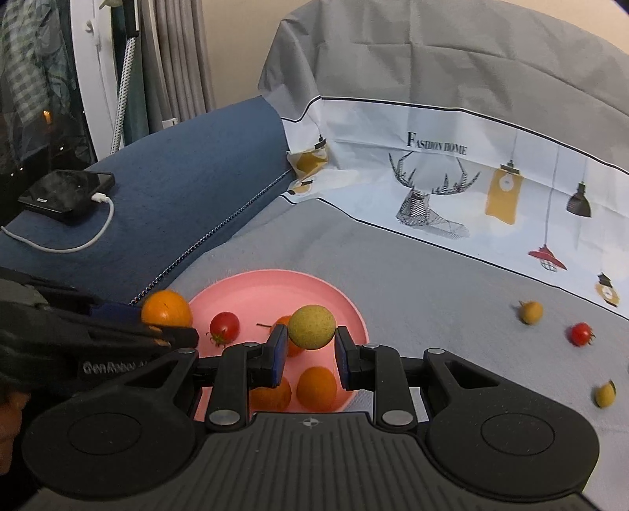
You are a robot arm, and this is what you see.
What is the depth value of the plate at (267, 290)?
(A) 16.4 centimetres
(B) 34.0 centimetres
-> (B) 34.0 centimetres
How far is the yellow-green fruit at (312, 321) from me, looking through this camera?
(A) 14.3 centimetres
(B) 7.3 centimetres
-> (A) 14.3 centimetres
Any idea how far the cherry tomato at (224, 326) is from the yellow-green fruit at (312, 321)?
(A) 17.0 centimetres
(B) 34.9 centimetres
-> (A) 17.0 centimetres
depth of pixel (321, 251)
(A) 116.9 centimetres
(B) 198.4 centimetres
(C) 40.6 centimetres
(D) 68.9 centimetres
-> (C) 40.6 centimetres
Measure how far the plate at (267, 290) and pixel (331, 59) are from each other.
(A) 69.6 centimetres
(B) 46.9 centimetres
(C) 31.6 centimetres
-> (B) 46.9 centimetres
For this image, determine the depth of the cherry tomato at (224, 326).
(A) 28.4 centimetres
(B) 61.2 centimetres
-> (A) 28.4 centimetres
Estimate the distance from the camera to pixel (471, 158).
(A) 94.1 centimetres
(B) 45.5 centimetres
-> (B) 45.5 centimetres
What's the depth of pixel (506, 268) in this frame?
(A) 55.1 centimetres
(B) 36.8 centimetres
(C) 24.5 centimetres
-> (B) 36.8 centimetres
